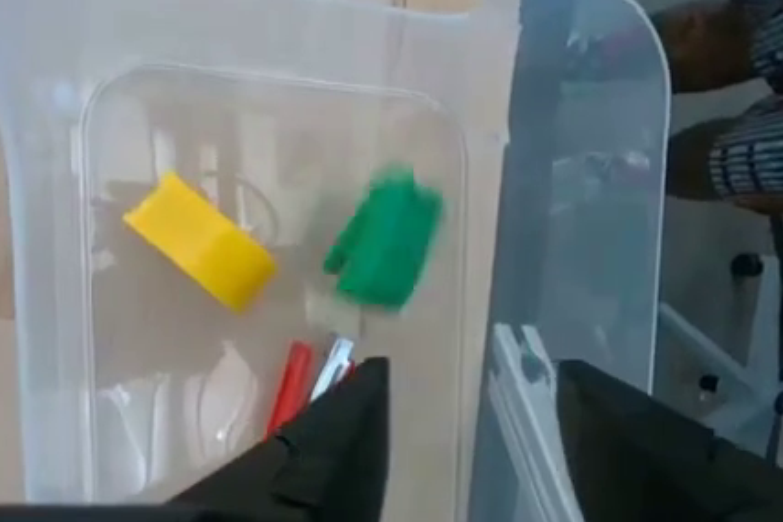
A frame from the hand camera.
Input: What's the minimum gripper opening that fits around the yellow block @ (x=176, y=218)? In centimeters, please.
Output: I'd estimate 1.7 cm.
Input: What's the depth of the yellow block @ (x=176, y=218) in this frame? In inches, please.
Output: Its depth is about 6.0 in.
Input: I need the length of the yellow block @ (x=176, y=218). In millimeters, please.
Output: Estimated 37 mm.
